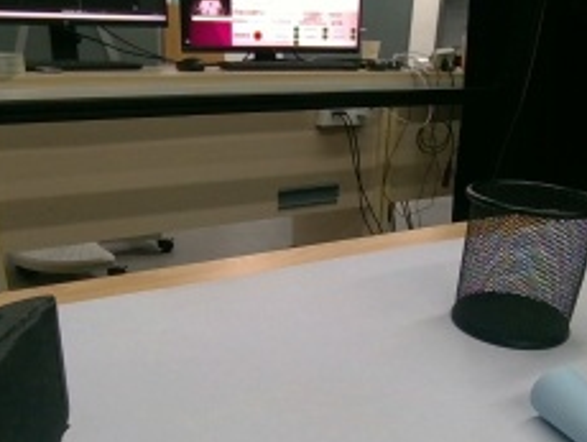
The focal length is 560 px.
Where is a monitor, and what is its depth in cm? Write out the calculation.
Pixel: (264, 16)
Endpoints: (182, 16), (361, 16)
Size in pixels = 361 - 182 = 179 px
Physical size ~ 60.2 cm
Distance from the camera = focal length * physical size / size in pixels = 560 * 60.2 / 179 = 188.3 cm
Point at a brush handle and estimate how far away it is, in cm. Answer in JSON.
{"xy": [562, 394], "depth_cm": 28.9}
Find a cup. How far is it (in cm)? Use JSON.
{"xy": [532, 223], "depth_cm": 34.4}
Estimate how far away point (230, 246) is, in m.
2.350
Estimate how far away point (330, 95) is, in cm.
126.2
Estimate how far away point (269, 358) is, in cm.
36.5
